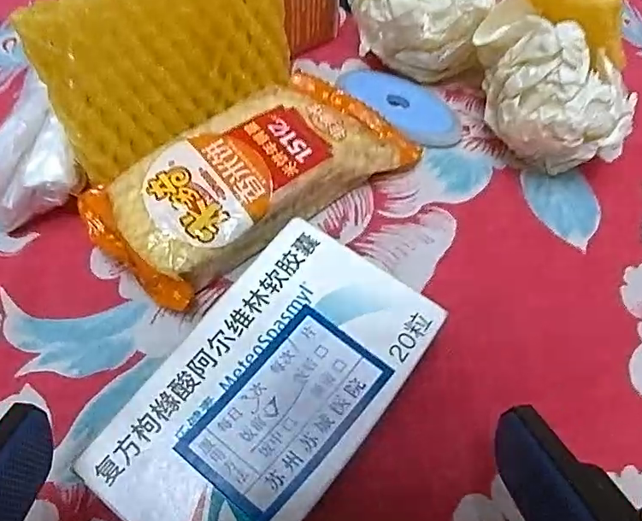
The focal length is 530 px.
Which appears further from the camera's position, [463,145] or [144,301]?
[463,145]

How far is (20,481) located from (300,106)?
0.134m

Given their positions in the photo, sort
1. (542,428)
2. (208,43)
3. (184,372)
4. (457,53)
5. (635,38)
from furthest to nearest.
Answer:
(635,38), (457,53), (208,43), (184,372), (542,428)

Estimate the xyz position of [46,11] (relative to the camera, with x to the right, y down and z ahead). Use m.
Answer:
(-0.069, -0.065, 0.111)

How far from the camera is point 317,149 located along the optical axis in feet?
0.513

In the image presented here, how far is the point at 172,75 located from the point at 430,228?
0.094 metres

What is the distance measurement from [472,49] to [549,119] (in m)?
0.050

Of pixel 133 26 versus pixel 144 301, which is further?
pixel 144 301

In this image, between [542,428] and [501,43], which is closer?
[542,428]

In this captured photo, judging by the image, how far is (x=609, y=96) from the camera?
148 millimetres

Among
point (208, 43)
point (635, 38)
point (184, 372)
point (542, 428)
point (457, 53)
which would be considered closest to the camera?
point (542, 428)

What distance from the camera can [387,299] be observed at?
0.132 m

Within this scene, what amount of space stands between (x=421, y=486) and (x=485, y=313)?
0.183ft

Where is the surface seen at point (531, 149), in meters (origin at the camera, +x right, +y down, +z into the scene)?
(0.073, -0.038, 0.168)

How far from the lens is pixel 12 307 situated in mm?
147

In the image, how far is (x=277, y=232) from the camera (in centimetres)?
16.0

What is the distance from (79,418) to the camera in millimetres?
132

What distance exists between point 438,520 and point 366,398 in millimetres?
41

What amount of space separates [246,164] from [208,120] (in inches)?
0.86

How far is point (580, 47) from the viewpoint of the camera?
0.146 metres

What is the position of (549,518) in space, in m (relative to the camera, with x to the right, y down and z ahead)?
(0.045, 0.050, 0.087)

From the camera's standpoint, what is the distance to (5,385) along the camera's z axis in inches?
5.30

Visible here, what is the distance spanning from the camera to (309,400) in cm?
11.9
